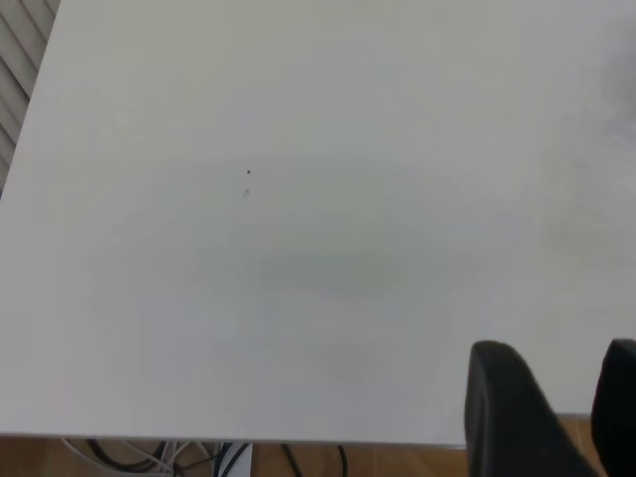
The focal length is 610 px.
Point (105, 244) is 0.000 meters above the tabletop.
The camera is 0.474 meters above the tabletop.
